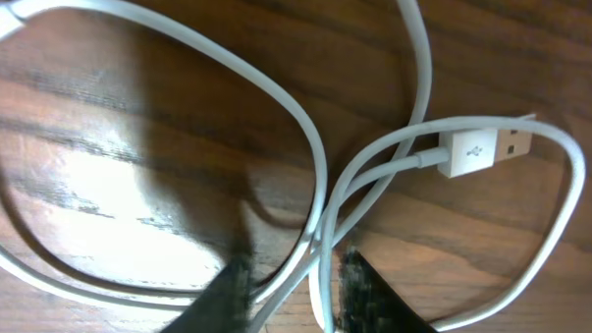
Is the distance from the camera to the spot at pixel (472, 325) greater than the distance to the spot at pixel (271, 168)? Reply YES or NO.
YES.
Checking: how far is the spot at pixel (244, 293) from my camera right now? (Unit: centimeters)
About 9.2 centimeters.
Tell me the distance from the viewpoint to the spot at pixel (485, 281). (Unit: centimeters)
About 12.2 centimeters.
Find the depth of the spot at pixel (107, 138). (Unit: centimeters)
About 7.0 centimeters.
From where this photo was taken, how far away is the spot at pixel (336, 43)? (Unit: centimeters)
About 7.1 centimeters.
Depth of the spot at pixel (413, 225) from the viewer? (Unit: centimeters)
About 10.1 centimeters.
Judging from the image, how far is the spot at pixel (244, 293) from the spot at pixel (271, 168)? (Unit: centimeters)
About 3.9 centimeters.
